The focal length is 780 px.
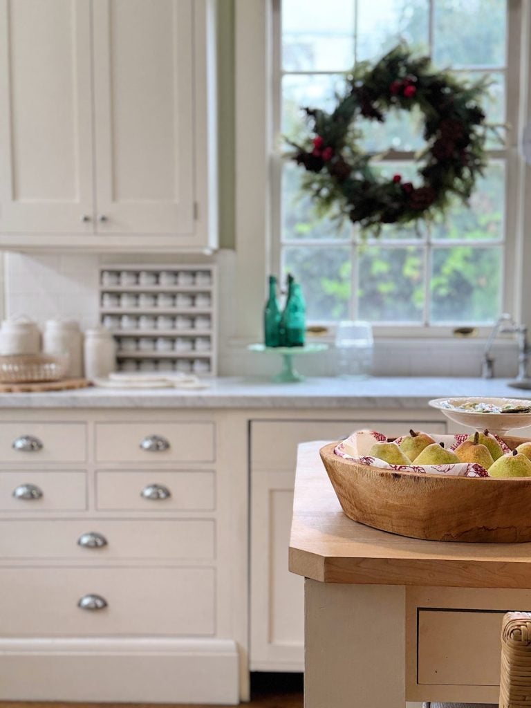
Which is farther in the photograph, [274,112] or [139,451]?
[274,112]

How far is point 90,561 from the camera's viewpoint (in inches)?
107

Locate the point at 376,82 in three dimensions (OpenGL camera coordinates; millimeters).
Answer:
(451, 1104, -3188)

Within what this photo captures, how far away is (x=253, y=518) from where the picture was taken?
107 inches

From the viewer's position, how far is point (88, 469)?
2.71 metres

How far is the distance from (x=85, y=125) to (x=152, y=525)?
4.82ft

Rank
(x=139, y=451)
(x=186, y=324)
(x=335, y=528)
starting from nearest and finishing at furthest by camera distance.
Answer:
(x=335, y=528)
(x=139, y=451)
(x=186, y=324)

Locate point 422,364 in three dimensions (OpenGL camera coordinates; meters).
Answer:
(0.67, -0.05, -3.34)

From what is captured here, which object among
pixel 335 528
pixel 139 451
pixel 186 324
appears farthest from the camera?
pixel 186 324

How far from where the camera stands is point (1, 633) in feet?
9.02

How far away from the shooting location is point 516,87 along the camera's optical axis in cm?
332

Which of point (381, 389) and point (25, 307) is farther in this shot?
point (25, 307)

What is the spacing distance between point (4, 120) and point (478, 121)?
6.05 ft

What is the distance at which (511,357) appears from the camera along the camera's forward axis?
10.8 feet

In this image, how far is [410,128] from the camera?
3314 mm

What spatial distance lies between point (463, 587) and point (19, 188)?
7.80ft

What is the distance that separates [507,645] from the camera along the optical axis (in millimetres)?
814

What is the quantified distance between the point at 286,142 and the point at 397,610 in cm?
251

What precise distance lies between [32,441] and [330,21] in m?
2.14

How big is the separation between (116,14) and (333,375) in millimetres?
1636

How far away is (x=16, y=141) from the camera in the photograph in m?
2.90

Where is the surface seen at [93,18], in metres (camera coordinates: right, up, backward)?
(-0.62, 1.22, -2.85)
